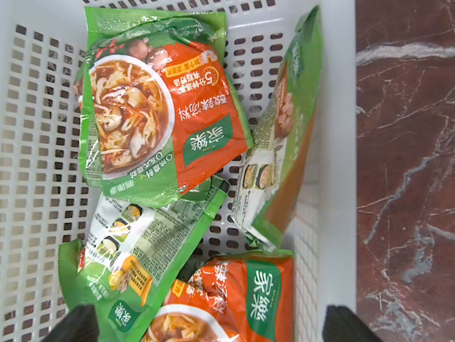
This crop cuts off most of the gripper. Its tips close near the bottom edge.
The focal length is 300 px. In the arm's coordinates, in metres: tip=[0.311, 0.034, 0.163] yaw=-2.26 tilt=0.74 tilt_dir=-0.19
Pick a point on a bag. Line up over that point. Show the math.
Bag: pixel (166, 128)
Going straight down, the gripper lands at: (279, 259)
Offset right in the image ≈ -0.079 m
Offset up in the image ≈ 0.088 m
Image right, in the arm's axes = (cos(yaw), sin(yaw)) = (cos(-2.26), sin(-2.26)) = (-0.636, -0.772)
Image up, in the arm's axes = (-sin(yaw), cos(yaw)) = (0.772, -0.636)
Move = offset right * image right + offset up * image up = -0.079 * (-0.636, -0.772) + 0.088 * (0.772, -0.636) = (0.118, 0.005) m
Goal = tip + move = (0.311, 0.034) + (0.118, 0.005) = (0.429, 0.039) m
Length of the move = sqrt(0.118^2 + 0.005^2) = 0.118 m
Lined up before moving (within 0.02 m)? 0.118 >= 0.02, so no
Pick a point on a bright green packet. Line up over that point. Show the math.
Bright green packet: pixel (119, 272)
Going straight down, the gripper lands at: (279, 259)
Offset right in the image ≈ -0.140 m
Offset up in the image ≈ -0.021 m
Image right, in the arm's axes = (cos(yaw), sin(yaw)) = (cos(-2.26), sin(-2.26)) = (-0.636, -0.772)
Image up, in the arm's axes = (-sin(yaw), cos(yaw)) = (0.772, -0.636)
Move = offset right * image right + offset up * image up = -0.140 * (-0.636, -0.772) + (-0.021) * (0.772, -0.636) = (0.073, 0.121) m
Goal = tip + move = (0.311, 0.034) + (0.073, 0.121) = (0.384, 0.155) m
Length of the move = sqrt(0.073^2 + 0.121^2) = 0.141 m
Lined up before moving (within 0.02 m)? 0.141 >= 0.02, so no
